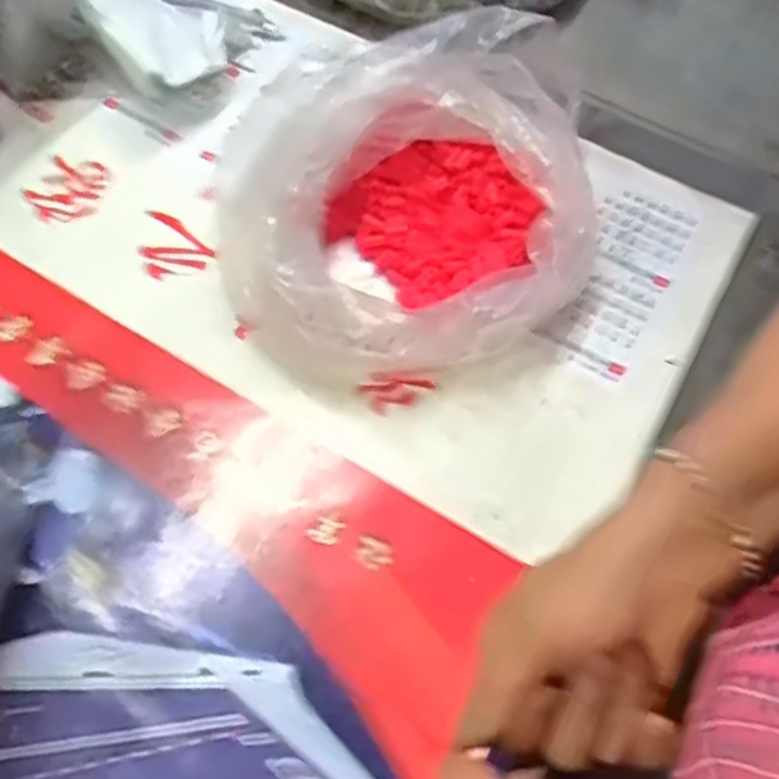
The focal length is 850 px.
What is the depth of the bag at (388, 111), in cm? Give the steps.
Opposite edges: (215, 196), (592, 196)
True span ≈ 22.3 cm
Apparent span = 592 - 215 = 377 px
Distance from the camera = focal length * true span / apparent span = 850 * 22.3 / 377 = 50.3 cm
